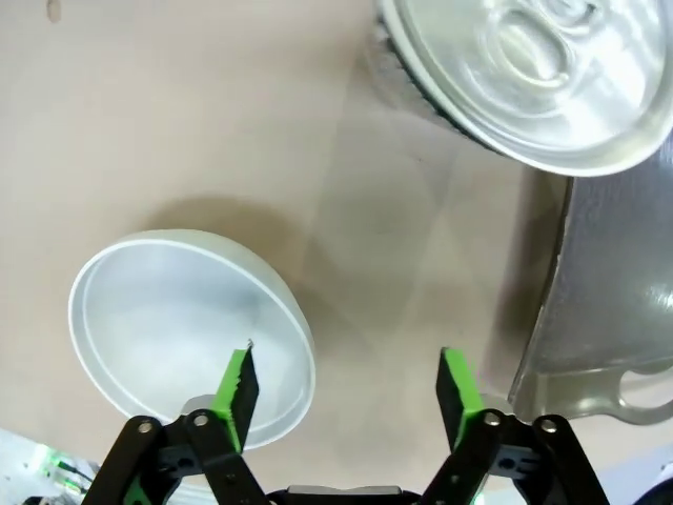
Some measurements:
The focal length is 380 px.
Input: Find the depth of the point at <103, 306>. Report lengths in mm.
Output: around 154 mm
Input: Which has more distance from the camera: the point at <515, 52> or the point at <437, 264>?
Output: the point at <437, 264>
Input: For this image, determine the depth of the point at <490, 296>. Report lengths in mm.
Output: around 182 mm
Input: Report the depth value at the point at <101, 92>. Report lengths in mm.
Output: around 140 mm
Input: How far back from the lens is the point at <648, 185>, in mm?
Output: around 147 mm
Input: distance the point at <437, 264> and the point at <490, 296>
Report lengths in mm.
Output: around 35 mm
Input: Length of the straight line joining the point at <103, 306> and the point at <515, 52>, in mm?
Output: around 211 mm
